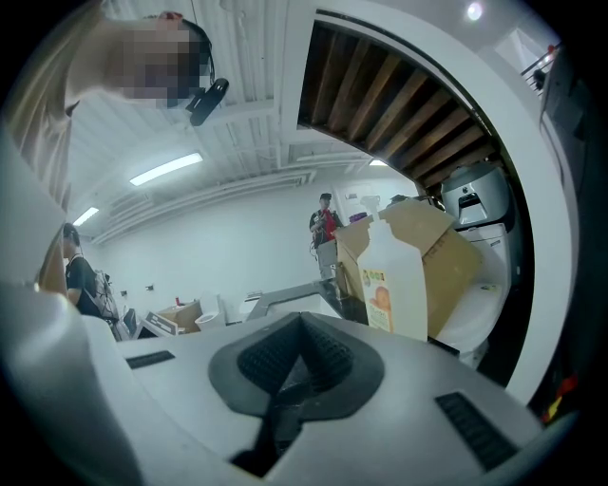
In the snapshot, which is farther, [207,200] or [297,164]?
[207,200]

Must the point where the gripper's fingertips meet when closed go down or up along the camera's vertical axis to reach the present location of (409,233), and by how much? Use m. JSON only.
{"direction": "up", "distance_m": 0.082}

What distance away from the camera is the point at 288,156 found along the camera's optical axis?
2193 millimetres

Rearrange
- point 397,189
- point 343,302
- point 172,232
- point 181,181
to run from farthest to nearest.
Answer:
point 397,189, point 172,232, point 181,181, point 343,302

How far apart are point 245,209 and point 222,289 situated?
169.5 cm

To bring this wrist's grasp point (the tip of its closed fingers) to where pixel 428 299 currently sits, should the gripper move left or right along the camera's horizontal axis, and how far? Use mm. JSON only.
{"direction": "right", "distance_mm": 371}

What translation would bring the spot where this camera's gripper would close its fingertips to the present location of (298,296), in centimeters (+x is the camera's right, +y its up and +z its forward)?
(-1.8, -28.5, 74.7)

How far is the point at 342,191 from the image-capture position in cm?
313.6

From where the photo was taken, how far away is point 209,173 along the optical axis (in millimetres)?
2320

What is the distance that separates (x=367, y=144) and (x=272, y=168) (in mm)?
1916

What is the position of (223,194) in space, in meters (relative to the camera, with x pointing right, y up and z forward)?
(-1.570, 0.953, 2.564)

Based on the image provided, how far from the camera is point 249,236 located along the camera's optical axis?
278.3 cm

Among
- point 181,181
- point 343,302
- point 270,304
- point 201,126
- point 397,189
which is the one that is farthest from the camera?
point 397,189

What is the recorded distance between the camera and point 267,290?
8.780ft

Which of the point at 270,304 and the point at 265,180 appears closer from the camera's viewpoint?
the point at 270,304

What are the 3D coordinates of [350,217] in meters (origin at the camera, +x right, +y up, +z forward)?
(0.433, 0.222, 1.269)

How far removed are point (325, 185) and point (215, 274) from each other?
3.04m

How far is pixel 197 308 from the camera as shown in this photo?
218.9 centimetres

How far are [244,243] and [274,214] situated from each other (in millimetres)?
833

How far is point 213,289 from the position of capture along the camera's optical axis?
8.347 feet

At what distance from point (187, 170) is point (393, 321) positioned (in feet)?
10.48

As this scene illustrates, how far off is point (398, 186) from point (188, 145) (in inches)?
183.89

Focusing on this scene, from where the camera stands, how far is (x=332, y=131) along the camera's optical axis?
5.416 ft

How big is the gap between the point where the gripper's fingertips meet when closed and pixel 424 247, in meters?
0.51

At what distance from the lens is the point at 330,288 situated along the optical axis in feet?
2.85

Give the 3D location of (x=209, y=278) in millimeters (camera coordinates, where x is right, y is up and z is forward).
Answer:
(-1890, -743, 2563)

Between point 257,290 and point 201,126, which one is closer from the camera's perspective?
point 201,126
